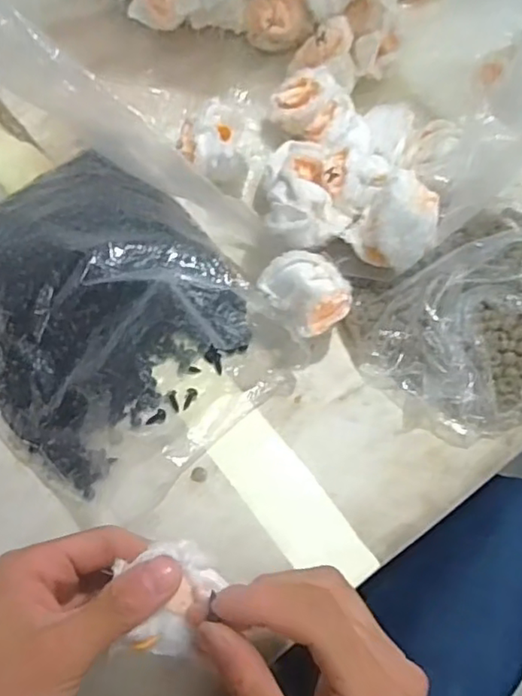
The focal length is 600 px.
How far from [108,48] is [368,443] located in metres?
0.39

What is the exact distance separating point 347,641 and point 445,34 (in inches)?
19.92

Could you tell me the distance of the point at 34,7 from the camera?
51.2 cm

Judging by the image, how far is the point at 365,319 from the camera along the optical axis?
16.28 inches

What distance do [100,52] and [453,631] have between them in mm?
523

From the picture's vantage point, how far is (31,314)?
14.70 inches

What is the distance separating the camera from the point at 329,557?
357mm

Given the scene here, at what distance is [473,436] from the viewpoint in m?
0.39

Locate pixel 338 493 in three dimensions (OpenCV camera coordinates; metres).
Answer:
(0.046, 0.092, 0.374)

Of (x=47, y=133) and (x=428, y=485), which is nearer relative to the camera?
(x=428, y=485)

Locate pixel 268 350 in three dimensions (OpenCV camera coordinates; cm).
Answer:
(0.4, 0.4, 41.9)

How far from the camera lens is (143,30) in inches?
21.18

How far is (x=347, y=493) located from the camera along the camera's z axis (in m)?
0.38

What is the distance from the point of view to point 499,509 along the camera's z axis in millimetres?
462

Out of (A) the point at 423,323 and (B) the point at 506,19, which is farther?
(B) the point at 506,19

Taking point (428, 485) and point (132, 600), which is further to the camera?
point (428, 485)

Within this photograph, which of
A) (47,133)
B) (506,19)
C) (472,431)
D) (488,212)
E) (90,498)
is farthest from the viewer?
(506,19)

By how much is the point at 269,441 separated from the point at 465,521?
0.570ft

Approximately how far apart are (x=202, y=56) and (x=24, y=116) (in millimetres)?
158

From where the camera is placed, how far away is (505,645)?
0.42 metres

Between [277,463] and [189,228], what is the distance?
168 mm

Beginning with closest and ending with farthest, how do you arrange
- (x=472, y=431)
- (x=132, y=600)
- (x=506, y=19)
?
(x=132, y=600) < (x=472, y=431) < (x=506, y=19)

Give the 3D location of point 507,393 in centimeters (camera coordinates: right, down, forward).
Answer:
(15.3, 3.2, 40.4)
